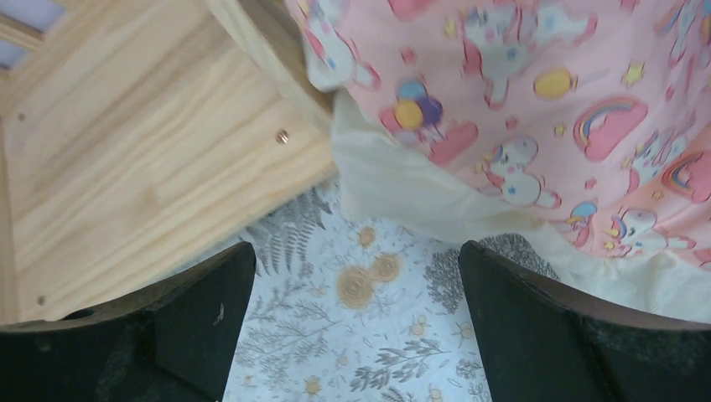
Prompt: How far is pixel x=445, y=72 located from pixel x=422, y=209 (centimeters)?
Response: 8.9 cm

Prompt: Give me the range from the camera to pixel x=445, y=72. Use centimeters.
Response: Close to 16.0 cm.

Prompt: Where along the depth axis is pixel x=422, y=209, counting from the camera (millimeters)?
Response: 225 mm, roughly.

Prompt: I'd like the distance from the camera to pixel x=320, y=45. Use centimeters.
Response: I'd estimate 17.3 cm.

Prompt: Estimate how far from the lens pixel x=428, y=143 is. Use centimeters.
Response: Its depth is about 18.6 cm.

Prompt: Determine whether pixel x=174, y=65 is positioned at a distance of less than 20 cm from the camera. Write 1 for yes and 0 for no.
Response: 0

